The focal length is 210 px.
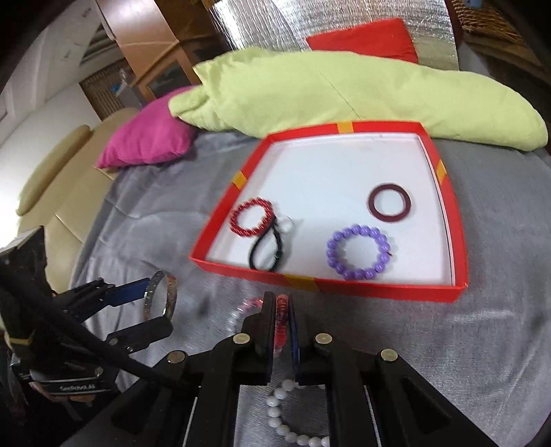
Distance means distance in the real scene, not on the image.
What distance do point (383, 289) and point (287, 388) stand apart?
0.341 feet

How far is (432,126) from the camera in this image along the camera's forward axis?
228mm

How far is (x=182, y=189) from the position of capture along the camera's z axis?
428mm

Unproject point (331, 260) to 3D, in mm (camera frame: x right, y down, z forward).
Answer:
(46, 16, 181)

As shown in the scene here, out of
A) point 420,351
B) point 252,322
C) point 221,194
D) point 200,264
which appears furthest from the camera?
point 221,194

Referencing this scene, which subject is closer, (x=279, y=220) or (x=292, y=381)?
(x=292, y=381)

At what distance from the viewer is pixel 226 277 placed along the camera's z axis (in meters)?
0.228

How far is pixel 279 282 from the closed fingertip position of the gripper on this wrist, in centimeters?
5.8

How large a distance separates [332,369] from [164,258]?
1.005 ft

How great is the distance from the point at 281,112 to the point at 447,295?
0.388m

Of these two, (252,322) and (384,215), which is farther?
(384,215)

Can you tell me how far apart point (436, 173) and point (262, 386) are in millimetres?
283

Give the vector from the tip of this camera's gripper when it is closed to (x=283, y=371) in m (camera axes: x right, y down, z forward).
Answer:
(0.003, 0.066, 0.017)

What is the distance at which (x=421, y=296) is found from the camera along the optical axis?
12.9 centimetres

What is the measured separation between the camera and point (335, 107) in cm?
30.3

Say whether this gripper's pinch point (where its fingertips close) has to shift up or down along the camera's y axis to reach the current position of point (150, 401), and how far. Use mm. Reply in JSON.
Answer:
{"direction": "down", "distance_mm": 18}

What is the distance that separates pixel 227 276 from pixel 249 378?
0.549 feet

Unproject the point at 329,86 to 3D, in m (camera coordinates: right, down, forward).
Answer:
(0.085, -0.268, 0.284)

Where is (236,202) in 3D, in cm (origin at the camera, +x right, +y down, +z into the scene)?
(-6.0, -5.7, 29.3)

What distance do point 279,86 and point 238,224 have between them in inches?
10.74

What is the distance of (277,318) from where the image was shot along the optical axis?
117 mm

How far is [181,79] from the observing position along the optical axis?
0.689m

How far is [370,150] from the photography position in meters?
0.266

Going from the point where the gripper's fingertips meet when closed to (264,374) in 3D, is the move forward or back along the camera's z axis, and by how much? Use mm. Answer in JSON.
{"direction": "back", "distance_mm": 62}

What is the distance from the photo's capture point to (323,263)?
18.9 cm

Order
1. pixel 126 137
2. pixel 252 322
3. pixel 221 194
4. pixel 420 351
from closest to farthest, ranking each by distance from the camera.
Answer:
1. pixel 252 322
2. pixel 420 351
3. pixel 221 194
4. pixel 126 137

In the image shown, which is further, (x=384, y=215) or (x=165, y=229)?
(x=165, y=229)
